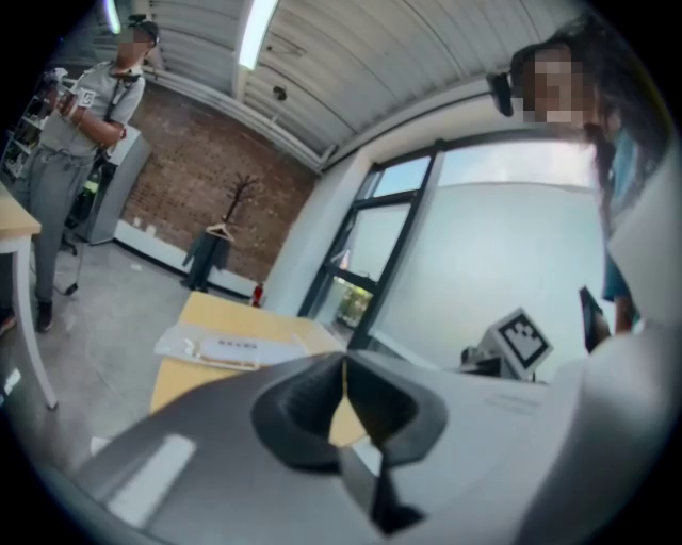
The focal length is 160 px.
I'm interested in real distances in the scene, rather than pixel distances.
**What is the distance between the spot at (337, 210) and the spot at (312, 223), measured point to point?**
1.1 feet.

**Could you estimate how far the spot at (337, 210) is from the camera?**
5.8 feet.

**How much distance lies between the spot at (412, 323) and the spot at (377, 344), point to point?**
0.9 feet.

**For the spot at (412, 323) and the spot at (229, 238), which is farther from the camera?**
The spot at (229, 238).

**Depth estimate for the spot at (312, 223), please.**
6.0 feet.

